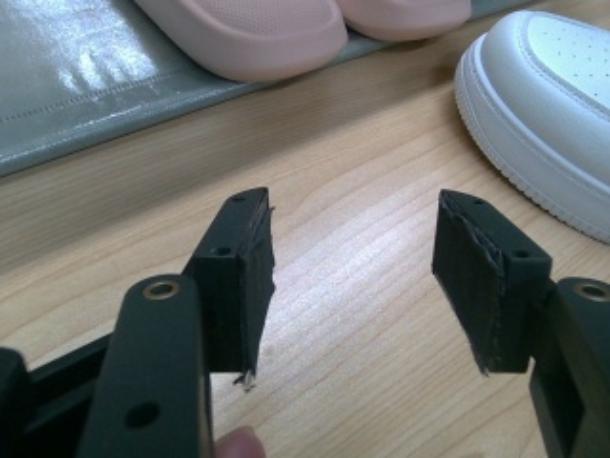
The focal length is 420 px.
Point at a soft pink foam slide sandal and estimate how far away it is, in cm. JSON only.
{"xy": [258, 41], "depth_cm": 19.6}
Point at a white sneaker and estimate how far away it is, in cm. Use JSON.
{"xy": [595, 107], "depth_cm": 19.2}
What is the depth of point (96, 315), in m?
0.151
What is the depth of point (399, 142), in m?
0.230
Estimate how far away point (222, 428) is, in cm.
14.0
